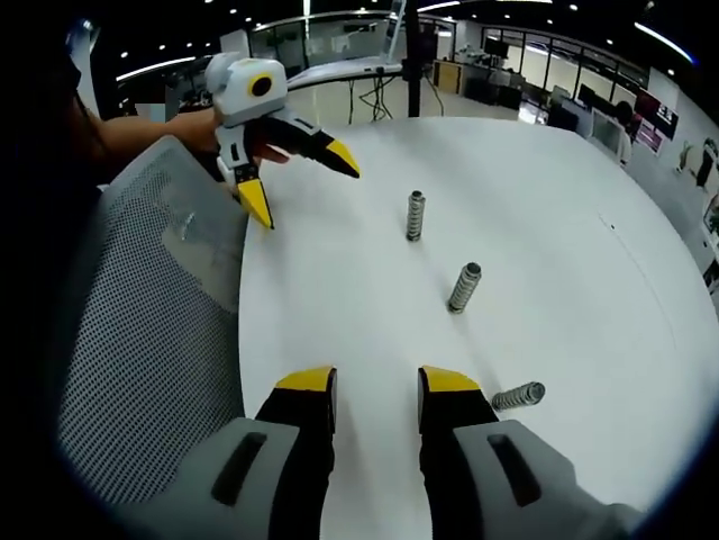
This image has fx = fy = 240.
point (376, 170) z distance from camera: 36 cm.
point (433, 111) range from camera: 268 cm.
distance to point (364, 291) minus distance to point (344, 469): 10 cm.
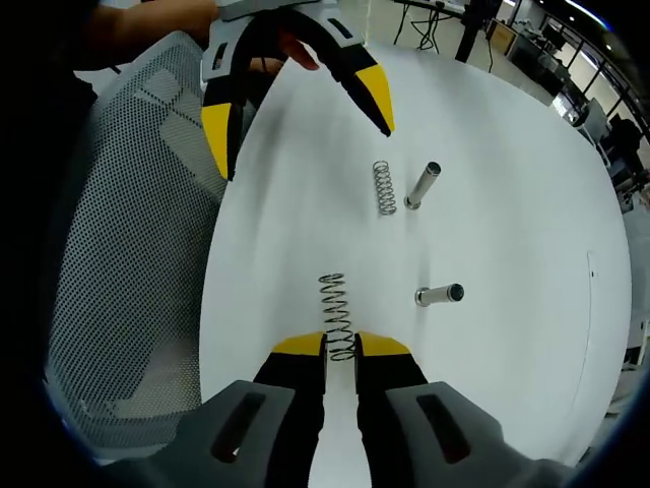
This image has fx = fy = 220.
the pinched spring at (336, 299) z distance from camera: 17 cm.
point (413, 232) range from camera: 19 cm.
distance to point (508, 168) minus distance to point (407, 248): 3 cm.
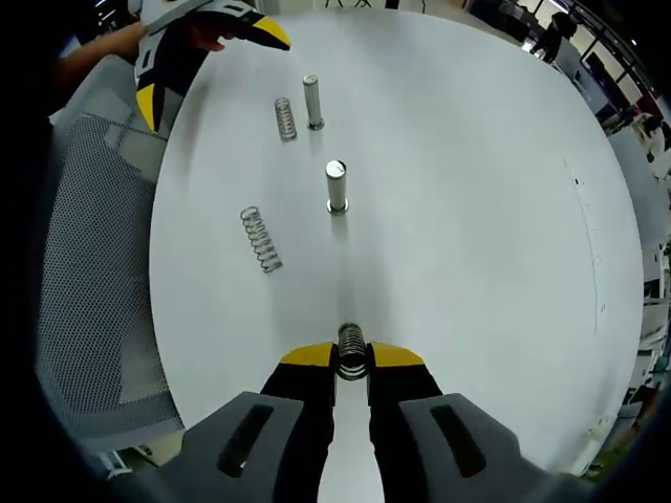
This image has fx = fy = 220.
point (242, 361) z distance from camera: 14 cm.
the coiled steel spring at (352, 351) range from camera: 11 cm.
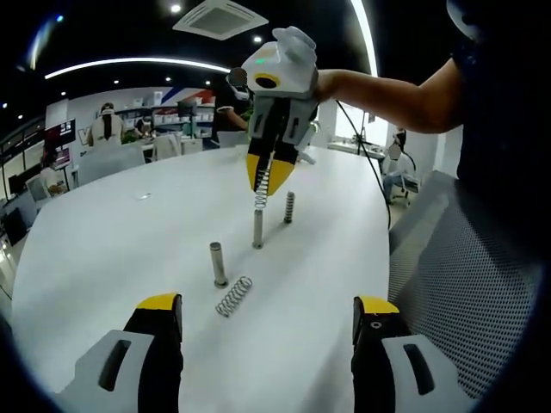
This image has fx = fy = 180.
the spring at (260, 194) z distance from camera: 23 cm.
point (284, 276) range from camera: 22 cm.
